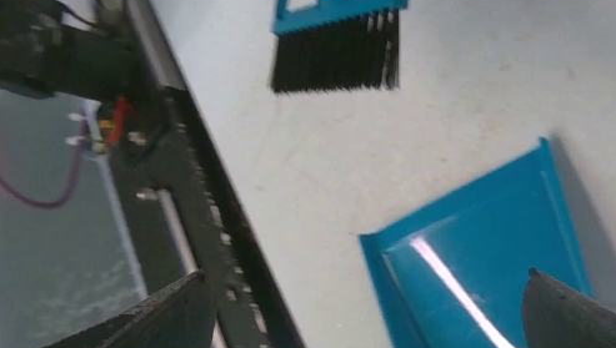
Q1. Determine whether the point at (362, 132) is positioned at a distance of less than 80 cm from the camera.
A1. yes

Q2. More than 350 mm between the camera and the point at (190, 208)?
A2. yes

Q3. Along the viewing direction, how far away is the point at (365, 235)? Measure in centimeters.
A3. The camera is 33.5 cm from the point at (365, 235).

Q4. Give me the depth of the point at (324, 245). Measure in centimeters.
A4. About 37.4 cm.

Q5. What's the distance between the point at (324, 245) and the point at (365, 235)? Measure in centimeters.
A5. It comes to 4.7 cm.

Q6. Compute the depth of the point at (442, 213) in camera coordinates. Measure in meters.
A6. 0.309 m.

